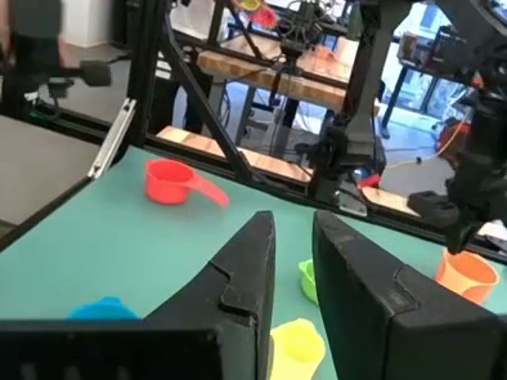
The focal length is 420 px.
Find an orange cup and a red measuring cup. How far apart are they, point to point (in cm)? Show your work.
Orange cup: at (466, 273), depth ≈ 67.0 cm
Red measuring cup: at (171, 178), depth ≈ 71.1 cm
Difference in the image plane ≈ 50.9 cm
Depth difference = 71.1 − 67.0 = 4.1 cm
Total distance = √(difference in the image plane² + depth difference²) = √(50.9² + 4.1²) = 51.1 cm
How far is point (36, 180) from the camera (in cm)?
213.3
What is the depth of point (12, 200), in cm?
194.3
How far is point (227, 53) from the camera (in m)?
1.852
